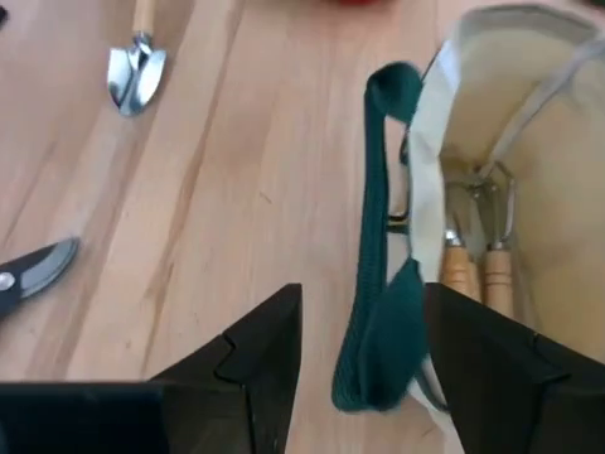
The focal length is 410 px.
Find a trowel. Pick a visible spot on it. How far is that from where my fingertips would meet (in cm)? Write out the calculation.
Where the fingertips would meet: at (362, 298), depth ≈ 10.9 cm
Trowel: at (136, 62), depth ≈ 34.3 cm
Ahead = object depth - fingertip depth = 34.3 - 10.9 = 23.4 cm
Right of the fingertips ≈ -16.7 cm
Down from the fingertips ≈ -15.9 cm
Distance = √(ahead² + right² + down²) = √(23.4² + (-16.7)² + (-15.9)²) = 32.9 cm
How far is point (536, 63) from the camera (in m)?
0.231
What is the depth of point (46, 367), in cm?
25.0
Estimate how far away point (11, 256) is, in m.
0.276
